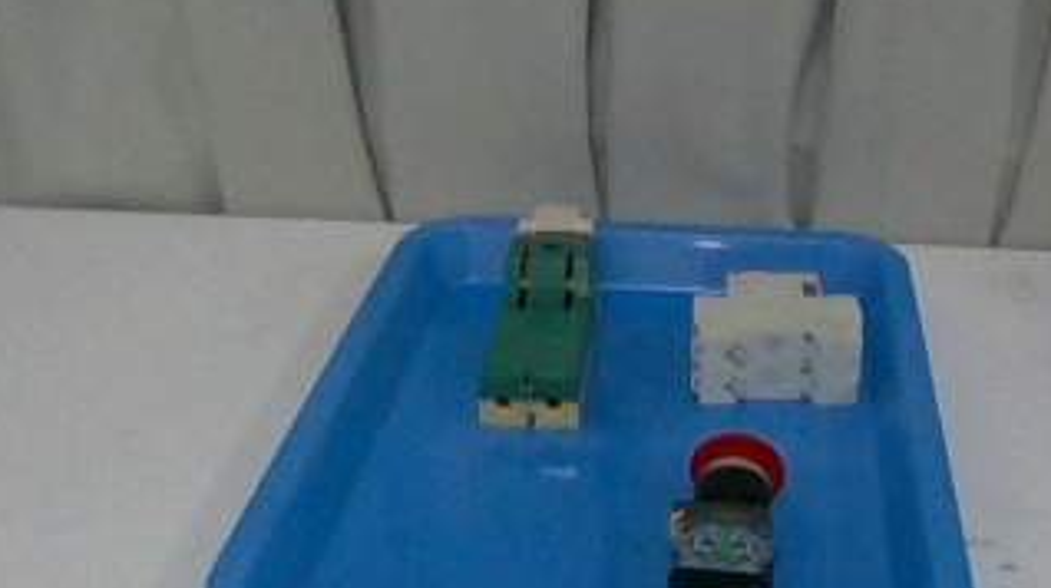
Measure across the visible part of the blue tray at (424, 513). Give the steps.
True span: about 25.9 cm
Edge pixels: (293, 428), (949, 474)
Apparent span = sqrt((949 - 293)^2 + (474 - 428)^2) = 658 px
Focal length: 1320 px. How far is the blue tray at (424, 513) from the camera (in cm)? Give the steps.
Depth = focal length * true span / apparent span = 1320 * 25.9 / 658 = 52.0 cm
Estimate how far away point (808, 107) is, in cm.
71.0
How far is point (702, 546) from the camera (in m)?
0.468
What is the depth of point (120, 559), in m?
0.501
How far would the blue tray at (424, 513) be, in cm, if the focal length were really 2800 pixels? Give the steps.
Depth = focal length * true span / apparent span = 2800 * 25.9 / 658 = 110.2 cm
